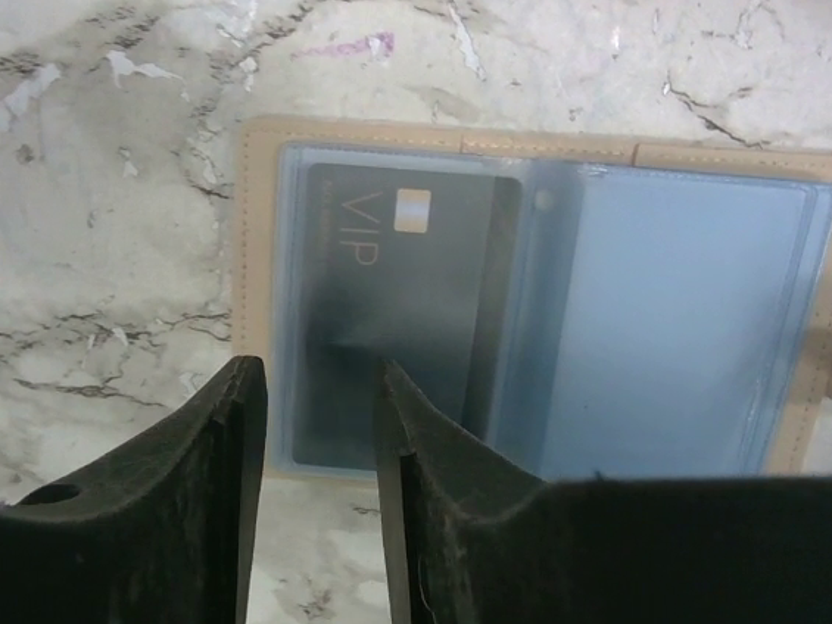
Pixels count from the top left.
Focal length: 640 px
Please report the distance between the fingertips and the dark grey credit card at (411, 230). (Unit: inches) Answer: 1.9 inches
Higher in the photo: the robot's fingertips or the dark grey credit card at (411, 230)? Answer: the dark grey credit card at (411, 230)
